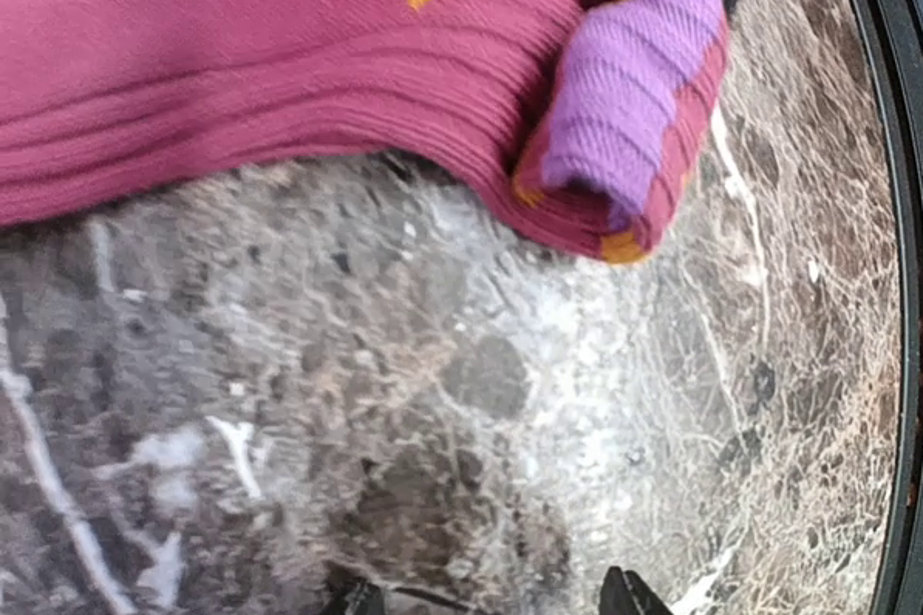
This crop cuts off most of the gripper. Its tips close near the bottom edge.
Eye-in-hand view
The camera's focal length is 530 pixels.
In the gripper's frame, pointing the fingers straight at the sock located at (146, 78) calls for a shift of 7 cm to the left and 10 cm up.
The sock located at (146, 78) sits 12 cm from the gripper's fingertips.
